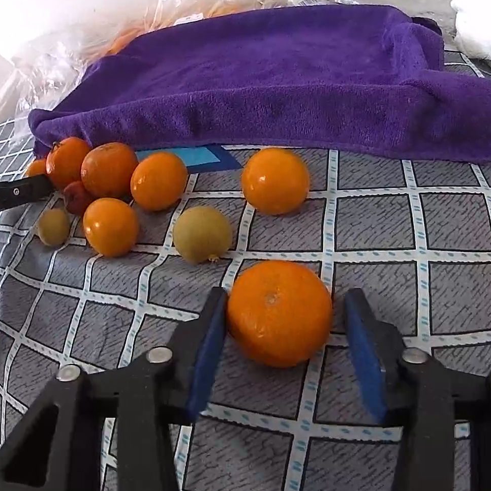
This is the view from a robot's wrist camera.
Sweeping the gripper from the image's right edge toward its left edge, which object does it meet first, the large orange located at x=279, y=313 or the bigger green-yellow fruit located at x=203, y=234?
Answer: the large orange
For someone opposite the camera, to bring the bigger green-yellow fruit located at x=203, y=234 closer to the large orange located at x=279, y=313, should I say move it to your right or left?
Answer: left
